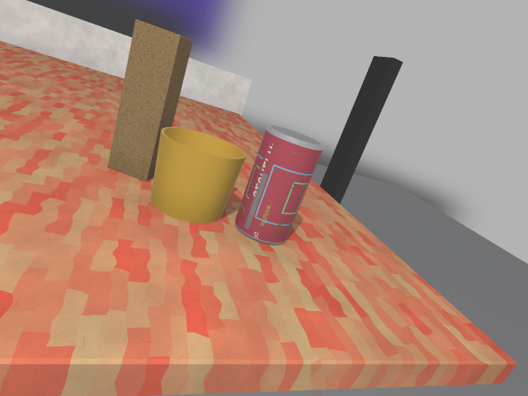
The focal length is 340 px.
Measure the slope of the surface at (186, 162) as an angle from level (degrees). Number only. 86
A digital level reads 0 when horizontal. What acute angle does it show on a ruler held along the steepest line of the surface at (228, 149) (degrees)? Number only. 85
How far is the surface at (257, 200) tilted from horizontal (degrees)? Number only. 90
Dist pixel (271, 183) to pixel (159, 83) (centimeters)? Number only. 17.8
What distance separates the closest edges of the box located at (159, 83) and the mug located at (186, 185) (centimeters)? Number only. 2.0
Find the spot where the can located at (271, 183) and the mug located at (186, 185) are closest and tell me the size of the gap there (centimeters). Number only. 1.1
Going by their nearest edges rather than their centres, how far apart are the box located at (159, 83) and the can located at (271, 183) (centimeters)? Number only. 12.6
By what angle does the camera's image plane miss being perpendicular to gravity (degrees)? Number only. 71
